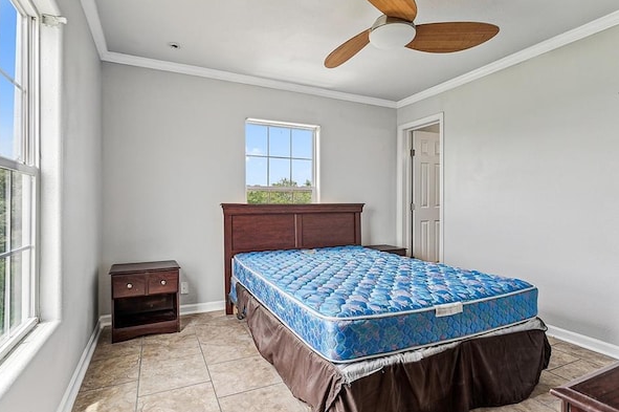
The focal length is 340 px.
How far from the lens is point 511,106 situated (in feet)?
11.3

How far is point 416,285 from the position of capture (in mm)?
2179

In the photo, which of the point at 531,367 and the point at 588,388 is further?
the point at 531,367

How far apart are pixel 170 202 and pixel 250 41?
1780 millimetres

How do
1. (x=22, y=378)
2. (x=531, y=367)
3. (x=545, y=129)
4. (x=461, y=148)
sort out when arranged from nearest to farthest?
(x=22, y=378), (x=531, y=367), (x=545, y=129), (x=461, y=148)

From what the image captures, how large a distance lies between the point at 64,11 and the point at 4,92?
764mm

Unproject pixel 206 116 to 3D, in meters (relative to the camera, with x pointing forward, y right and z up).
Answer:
(3.68, -1.12, 0.97)

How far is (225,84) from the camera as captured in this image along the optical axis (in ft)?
12.4

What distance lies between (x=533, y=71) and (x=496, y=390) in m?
2.84

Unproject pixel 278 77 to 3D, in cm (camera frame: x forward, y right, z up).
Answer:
(388, -36, 148)

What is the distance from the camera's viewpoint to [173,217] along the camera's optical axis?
3522 mm

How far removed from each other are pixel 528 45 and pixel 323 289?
2.96 m

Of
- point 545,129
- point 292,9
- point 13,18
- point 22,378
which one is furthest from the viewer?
point 545,129

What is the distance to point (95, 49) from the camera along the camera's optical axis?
2941 millimetres

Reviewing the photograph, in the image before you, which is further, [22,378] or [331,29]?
[331,29]

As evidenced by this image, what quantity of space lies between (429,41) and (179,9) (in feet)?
6.08

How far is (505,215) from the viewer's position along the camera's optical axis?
11.5 feet

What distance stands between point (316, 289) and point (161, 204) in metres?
2.14

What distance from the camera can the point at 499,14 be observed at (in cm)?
262

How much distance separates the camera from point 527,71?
129 inches

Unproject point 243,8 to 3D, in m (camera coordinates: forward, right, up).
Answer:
(2.54, -0.50, 1.48)

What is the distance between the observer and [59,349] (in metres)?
1.72

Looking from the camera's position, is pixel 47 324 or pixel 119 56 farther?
pixel 119 56
